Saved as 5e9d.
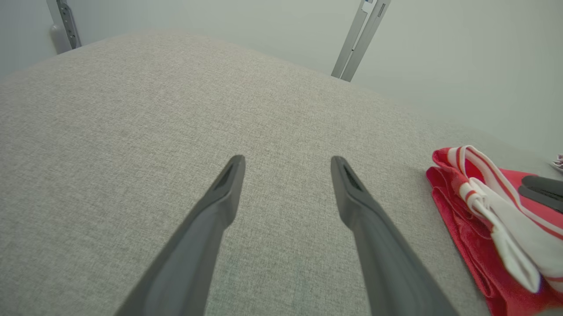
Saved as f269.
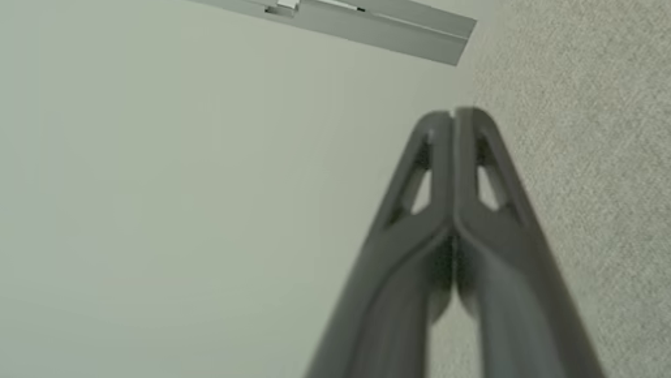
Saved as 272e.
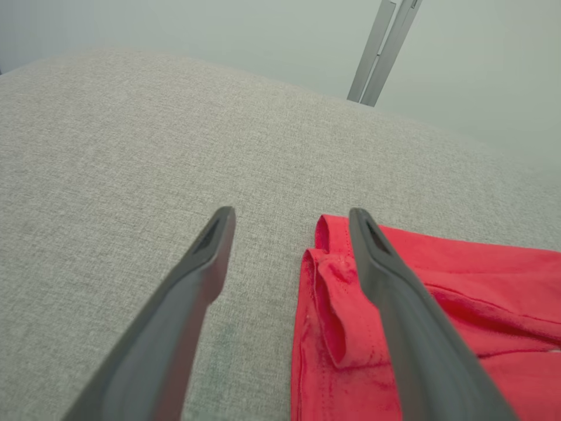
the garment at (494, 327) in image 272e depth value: 161 mm
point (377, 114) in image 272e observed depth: 375 mm
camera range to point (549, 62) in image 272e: 579 mm
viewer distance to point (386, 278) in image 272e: 77 mm
